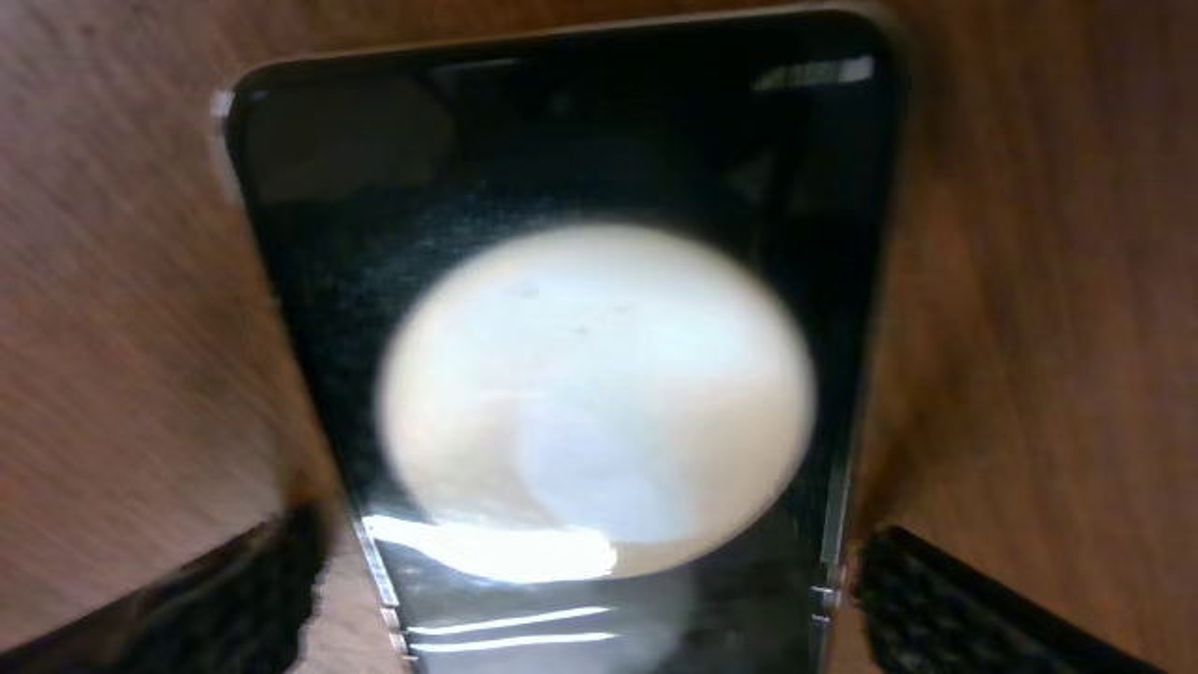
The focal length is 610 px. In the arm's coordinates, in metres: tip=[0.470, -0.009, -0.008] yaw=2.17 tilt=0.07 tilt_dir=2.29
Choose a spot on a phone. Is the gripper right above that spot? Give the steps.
Phone: at (708, 122)
Where the gripper would land: (593, 543)
Gap right in the picture ≈ 0.015 m
Gap up in the picture ≈ 0.064 m
Picture right, in the arm's axes = (cos(yaw), sin(yaw)) = (cos(2.17), sin(2.17)) = (-0.564, 0.826)
Picture up, in the arm's axes = (-sin(yaw), cos(yaw)) = (-0.826, -0.564)
Move = gap right × picture right + gap up × picture up = 0.015 × (-0.564, 0.826) + 0.064 × (-0.826, -0.564) = (-0.061, -0.024) m
Goal = tip + move = (0.470, -0.009) + (-0.061, -0.024) = (0.409, -0.033) m
Length of the move = √((-0.061)² + (-0.024)²) = 0.066 m
Lined up (within 0.02 m)? 0.066 ≥ 0.02, so no
